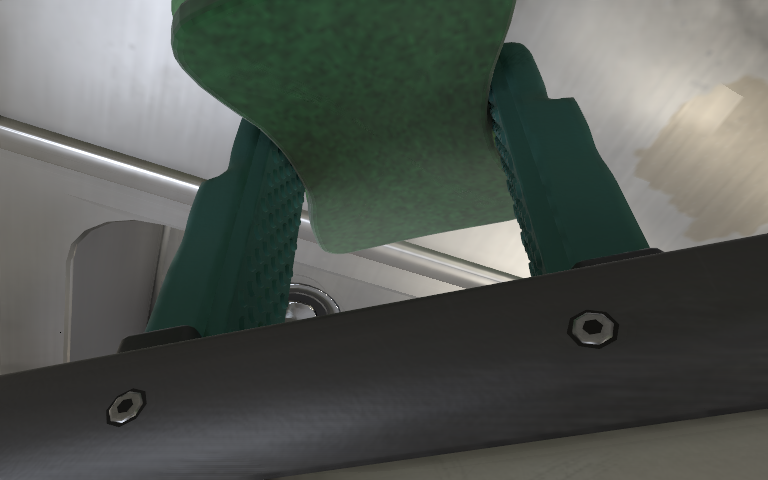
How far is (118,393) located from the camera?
0.069 metres

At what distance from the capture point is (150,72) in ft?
0.899

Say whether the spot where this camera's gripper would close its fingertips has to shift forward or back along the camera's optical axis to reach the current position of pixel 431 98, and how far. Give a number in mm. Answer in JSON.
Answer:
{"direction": "back", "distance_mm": 23}

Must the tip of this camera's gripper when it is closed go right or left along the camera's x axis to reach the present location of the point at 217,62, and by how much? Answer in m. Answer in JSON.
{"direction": "left", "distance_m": 0.032}

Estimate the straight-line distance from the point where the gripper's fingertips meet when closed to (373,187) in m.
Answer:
0.019

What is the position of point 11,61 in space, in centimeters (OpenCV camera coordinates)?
(-16.7, -8.0, 27.4)

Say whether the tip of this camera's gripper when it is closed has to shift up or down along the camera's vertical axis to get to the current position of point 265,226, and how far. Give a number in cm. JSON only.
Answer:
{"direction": "down", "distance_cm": 2.9}

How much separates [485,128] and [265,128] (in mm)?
47

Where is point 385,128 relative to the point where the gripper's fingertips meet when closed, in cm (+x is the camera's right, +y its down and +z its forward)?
(-0.1, 0.7, -1.4)

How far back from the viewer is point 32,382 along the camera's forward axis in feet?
0.245

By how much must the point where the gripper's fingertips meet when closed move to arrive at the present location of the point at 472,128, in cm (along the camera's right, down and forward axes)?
(1.8, 0.7, -1.6)

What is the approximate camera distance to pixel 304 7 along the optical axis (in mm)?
104

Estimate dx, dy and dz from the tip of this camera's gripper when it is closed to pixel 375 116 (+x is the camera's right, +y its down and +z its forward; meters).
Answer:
(-0.003, 0.005, -0.018)

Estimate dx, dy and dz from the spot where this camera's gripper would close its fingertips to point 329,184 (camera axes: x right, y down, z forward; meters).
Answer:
(-0.014, 0.018, -0.001)

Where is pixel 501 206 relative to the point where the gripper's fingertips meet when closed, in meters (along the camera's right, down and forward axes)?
(0.031, 0.022, 0.019)

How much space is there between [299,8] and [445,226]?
8.8cm

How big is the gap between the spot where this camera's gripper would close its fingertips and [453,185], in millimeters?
25

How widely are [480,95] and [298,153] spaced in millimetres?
41

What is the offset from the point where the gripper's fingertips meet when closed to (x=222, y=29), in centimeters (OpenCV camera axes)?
(-2.9, -0.5, -4.4)

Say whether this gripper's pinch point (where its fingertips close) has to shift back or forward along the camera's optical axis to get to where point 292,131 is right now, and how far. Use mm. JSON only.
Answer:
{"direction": "back", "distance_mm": 20}
